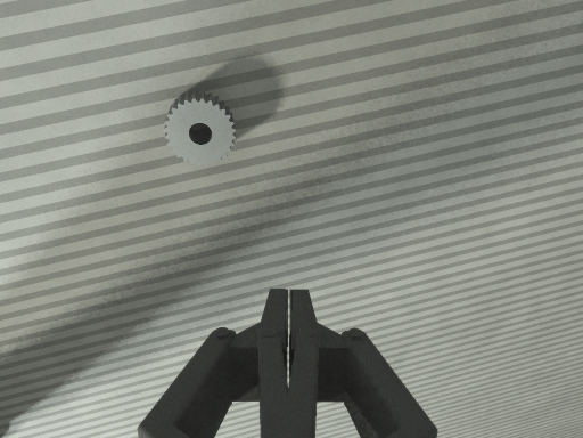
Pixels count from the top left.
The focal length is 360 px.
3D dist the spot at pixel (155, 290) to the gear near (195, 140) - 13.2 cm
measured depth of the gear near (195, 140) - 20.3 cm
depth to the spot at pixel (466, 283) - 33.7 cm
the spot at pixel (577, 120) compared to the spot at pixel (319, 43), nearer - the spot at pixel (319, 43)
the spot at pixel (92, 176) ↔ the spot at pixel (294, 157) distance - 12.4 cm
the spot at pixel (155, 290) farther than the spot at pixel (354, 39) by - 7.4 cm
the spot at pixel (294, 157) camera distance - 23.4 cm
